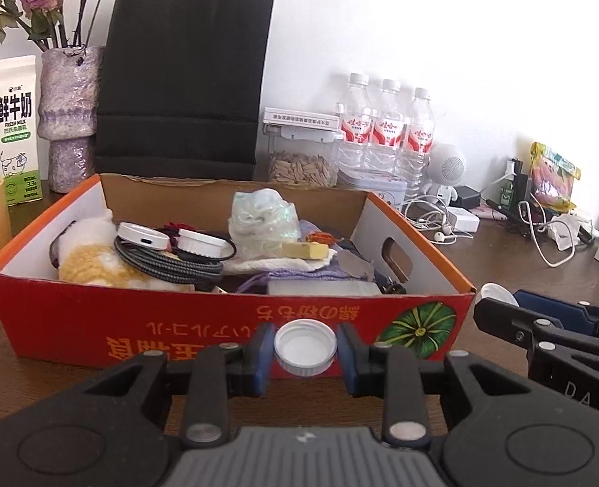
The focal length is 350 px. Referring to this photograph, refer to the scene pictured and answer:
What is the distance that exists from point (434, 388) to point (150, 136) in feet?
1.660

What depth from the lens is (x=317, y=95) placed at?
0.588m

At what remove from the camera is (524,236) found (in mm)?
590

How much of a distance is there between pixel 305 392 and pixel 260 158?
1.329ft

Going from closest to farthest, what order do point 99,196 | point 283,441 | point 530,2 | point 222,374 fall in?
point 283,441 → point 222,374 → point 99,196 → point 530,2

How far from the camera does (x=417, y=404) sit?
0.223 ft

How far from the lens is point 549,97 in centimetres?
63.1

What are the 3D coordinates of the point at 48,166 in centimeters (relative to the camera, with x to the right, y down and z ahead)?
(-43.1, -13.2, 47.7)

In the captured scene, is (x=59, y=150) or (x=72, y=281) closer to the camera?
(x=72, y=281)

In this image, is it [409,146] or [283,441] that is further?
[409,146]

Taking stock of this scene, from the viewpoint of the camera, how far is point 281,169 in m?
0.515

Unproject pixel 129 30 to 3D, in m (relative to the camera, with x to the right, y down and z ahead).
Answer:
(-0.256, -0.317, 0.405)

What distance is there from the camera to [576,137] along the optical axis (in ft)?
2.245

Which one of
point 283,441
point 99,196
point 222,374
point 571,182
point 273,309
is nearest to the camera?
point 283,441

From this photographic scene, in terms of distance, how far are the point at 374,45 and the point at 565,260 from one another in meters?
0.513

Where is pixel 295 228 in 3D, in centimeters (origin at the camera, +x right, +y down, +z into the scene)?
(-0.3, -1.3, 30.1)

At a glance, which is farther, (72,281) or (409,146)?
(409,146)

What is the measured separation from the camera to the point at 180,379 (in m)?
0.092

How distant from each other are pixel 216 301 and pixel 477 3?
2.481ft

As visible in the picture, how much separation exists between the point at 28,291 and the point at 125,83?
1.303 feet

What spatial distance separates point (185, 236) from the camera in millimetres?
276

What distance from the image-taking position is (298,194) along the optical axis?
15.84 inches

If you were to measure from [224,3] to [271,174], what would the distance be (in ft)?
0.896
